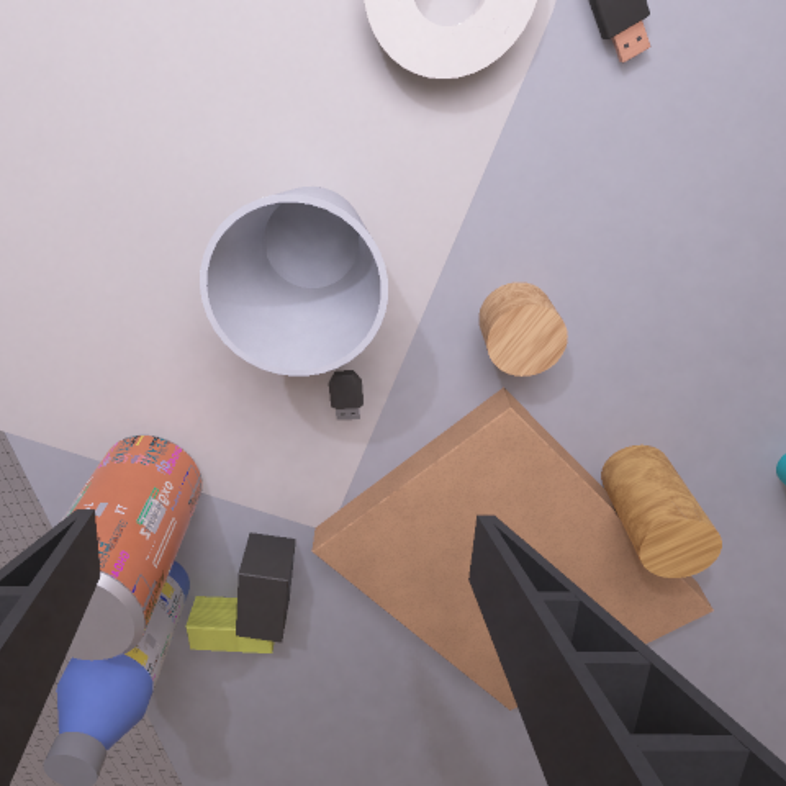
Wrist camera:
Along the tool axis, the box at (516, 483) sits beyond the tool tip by 21 cm.
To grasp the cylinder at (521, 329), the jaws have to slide right.
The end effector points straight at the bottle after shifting 10 cm to the left and 21 cm down.
